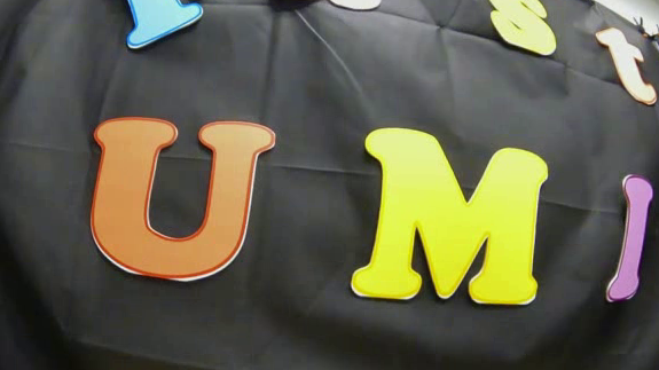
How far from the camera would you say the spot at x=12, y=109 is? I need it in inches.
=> 19.6 in
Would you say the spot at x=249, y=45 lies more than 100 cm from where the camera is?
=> No
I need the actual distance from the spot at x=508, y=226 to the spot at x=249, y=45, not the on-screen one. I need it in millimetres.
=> 560 mm
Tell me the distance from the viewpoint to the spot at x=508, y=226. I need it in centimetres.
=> 54.6 cm
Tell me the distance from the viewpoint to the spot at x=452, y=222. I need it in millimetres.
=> 536 mm
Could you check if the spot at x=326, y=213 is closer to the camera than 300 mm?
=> No
